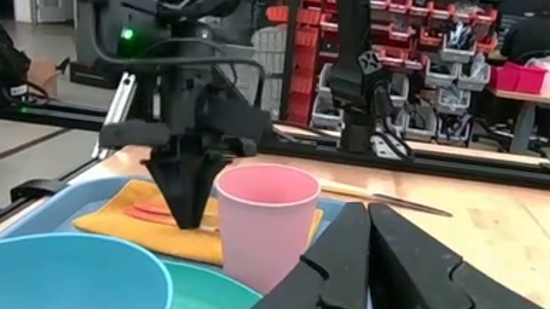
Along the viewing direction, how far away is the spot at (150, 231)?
Roughly 48.2 centimetres
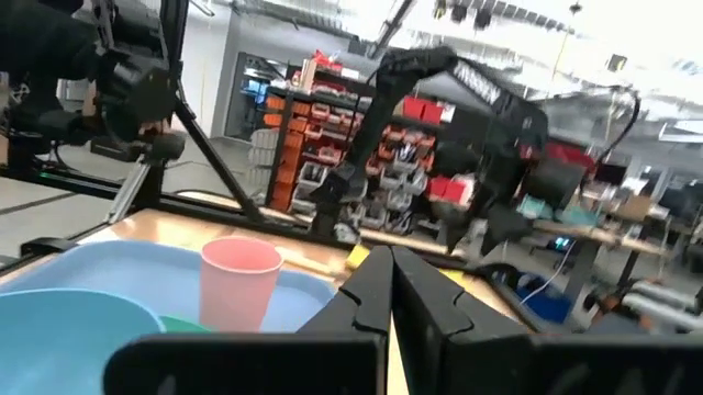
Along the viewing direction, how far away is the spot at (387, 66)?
Roughly 64.1 centimetres
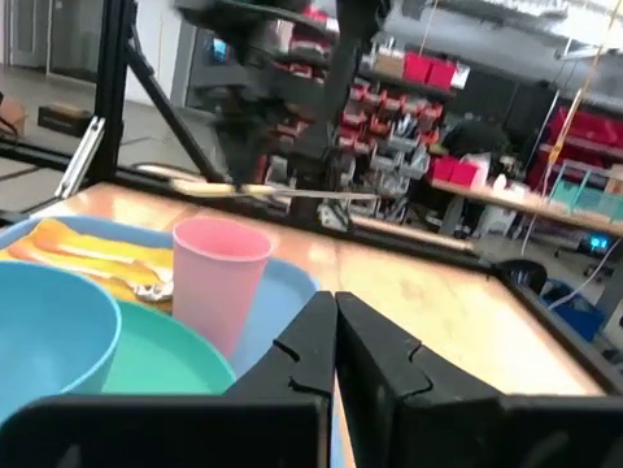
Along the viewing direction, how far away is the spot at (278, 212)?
Roughly 75.8 centimetres
